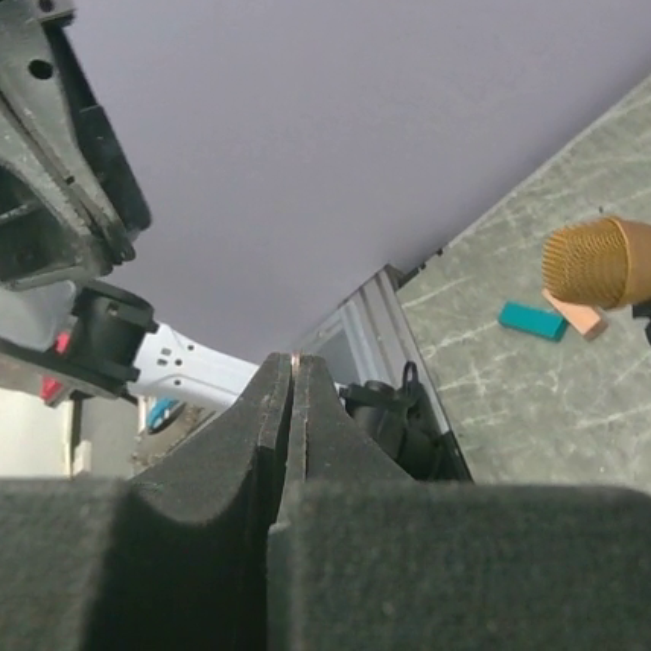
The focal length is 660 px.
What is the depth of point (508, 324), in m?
0.72
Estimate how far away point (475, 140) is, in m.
0.81
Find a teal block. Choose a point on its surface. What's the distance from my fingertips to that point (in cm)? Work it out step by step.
Where the fingertips would meet: at (296, 366), depth: about 14.9 cm
Teal block: at (540, 323), depth: about 68.8 cm
Ahead = object depth - fingertip depth = 68.8 - 14.9 = 53.9 cm
Right of the fingertips: about 23.4 cm
Down from the fingertips: about 2.3 cm
Straight-line distance = sqrt(ahead^2 + right^2 + down^2) = sqrt(53.9^2 + 23.4^2 + 2.3^2) = 58.8 cm
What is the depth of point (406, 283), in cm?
88.7
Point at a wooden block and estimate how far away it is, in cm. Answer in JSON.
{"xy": [590, 330], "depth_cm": 64.3}
